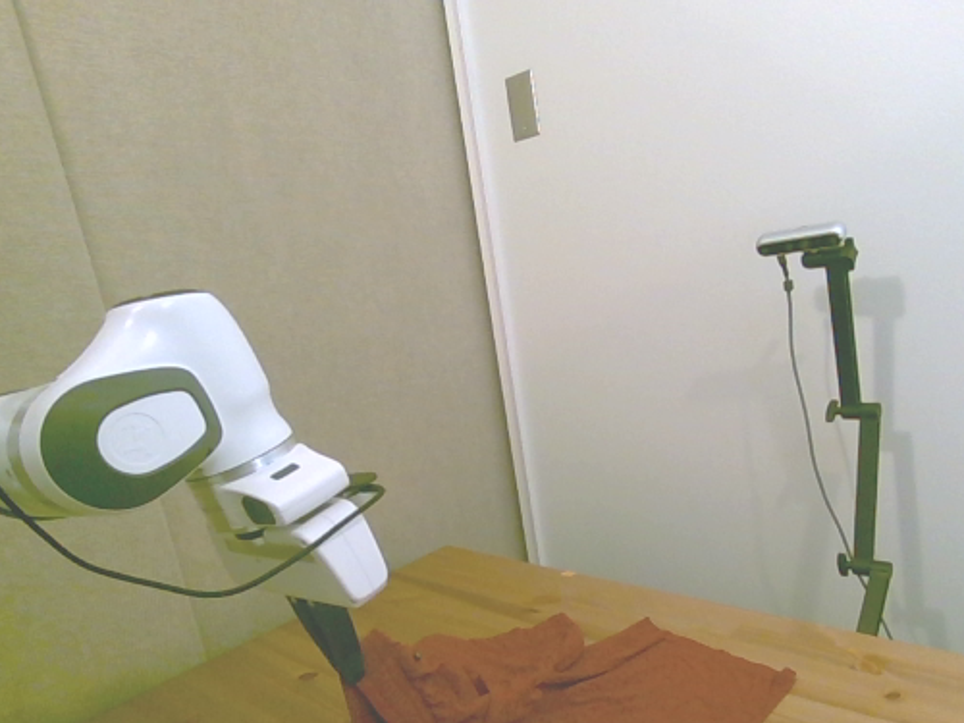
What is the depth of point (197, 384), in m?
0.526
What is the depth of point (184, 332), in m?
0.533
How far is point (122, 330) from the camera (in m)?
0.517
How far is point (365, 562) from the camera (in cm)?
57.2
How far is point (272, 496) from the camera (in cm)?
54.7
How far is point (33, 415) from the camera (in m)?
0.477
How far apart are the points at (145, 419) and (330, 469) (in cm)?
12.8
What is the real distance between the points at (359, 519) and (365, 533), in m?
0.011
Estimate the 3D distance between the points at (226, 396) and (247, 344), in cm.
4.9
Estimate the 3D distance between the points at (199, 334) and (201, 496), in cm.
12.3
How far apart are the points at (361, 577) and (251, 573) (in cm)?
15.0
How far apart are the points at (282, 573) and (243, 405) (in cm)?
14.5
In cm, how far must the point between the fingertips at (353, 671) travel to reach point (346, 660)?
2.4
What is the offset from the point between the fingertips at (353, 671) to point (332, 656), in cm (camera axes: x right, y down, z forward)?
-1.4, -1.8, -1.7
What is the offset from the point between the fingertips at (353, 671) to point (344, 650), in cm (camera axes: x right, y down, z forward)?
-0.2, -2.4, -2.2
